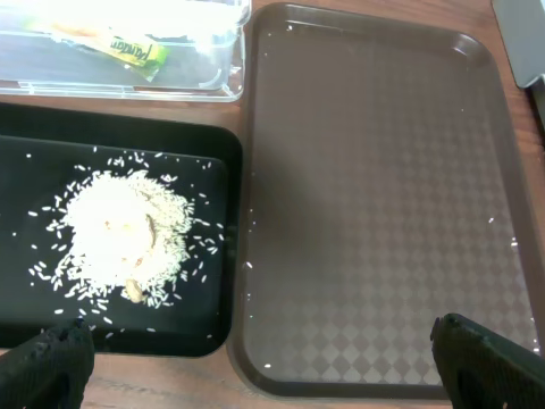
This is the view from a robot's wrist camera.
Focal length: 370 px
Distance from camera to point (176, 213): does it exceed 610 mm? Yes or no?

No

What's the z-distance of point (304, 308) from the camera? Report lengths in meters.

Approximately 0.313 m

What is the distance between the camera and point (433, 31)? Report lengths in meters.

Approximately 0.454 m

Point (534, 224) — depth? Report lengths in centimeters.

Approximately 37.6 cm

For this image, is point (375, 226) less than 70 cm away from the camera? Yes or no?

Yes

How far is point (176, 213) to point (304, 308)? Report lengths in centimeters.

Approximately 13.7 cm

